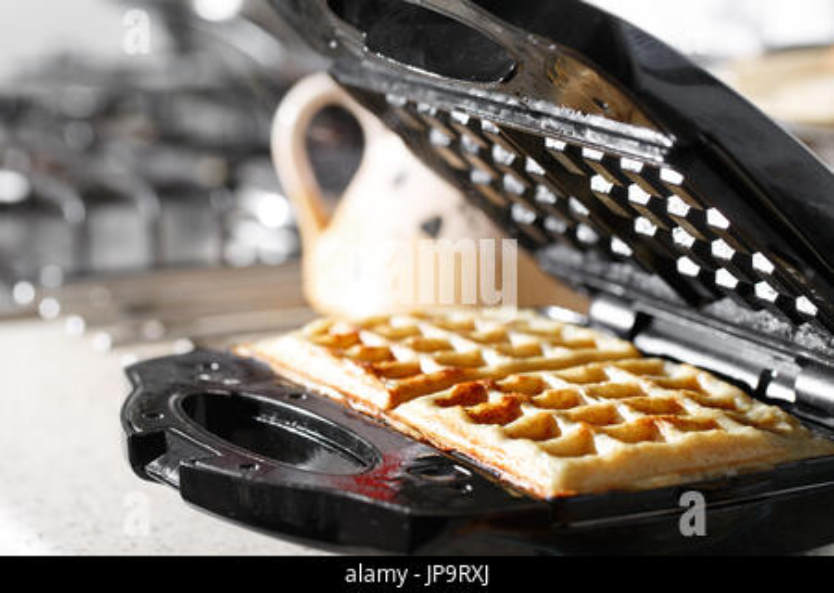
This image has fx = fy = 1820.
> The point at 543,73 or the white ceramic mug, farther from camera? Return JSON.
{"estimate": "white ceramic mug"}
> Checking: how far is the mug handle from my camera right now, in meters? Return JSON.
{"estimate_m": 0.769}
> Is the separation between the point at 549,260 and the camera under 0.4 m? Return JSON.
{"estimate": false}
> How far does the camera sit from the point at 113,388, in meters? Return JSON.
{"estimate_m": 0.754}
